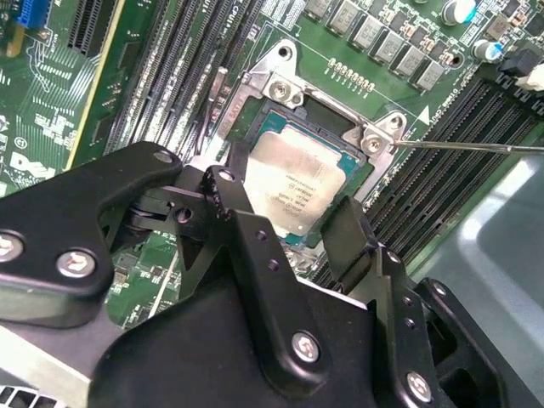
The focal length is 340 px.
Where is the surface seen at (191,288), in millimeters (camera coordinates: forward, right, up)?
(98, -23, -25)

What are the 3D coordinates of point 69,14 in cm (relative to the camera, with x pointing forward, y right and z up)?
(12.5, -7.6, 7.1)

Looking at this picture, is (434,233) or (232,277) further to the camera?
(434,233)

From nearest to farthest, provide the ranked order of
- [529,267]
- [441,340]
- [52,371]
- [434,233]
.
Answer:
[52,371], [441,340], [529,267], [434,233]

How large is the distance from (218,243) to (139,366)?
0.04 metres

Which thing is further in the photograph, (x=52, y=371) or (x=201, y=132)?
(x=201, y=132)

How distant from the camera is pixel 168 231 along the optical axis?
4.09 inches

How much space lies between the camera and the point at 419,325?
8.6 cm

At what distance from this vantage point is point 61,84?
0.449ft

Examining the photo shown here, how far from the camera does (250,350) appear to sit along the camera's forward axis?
2.51 inches

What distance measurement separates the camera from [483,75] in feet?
0.44

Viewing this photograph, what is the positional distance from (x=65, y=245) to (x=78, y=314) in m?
0.01

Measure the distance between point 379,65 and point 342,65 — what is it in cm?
1.5

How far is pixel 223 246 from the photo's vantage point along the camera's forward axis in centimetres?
8.9

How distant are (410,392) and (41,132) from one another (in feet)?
0.54

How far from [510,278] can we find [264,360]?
5.14 inches

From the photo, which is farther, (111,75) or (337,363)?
(111,75)

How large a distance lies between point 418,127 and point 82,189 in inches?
5.29

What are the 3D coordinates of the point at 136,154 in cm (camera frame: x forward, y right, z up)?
(9.8, -3.9, 1.4)

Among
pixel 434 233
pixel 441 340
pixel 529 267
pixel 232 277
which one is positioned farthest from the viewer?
pixel 434 233

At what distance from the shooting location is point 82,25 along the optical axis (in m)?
0.12

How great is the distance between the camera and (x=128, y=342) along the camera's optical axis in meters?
0.06

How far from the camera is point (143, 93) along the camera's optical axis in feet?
0.45
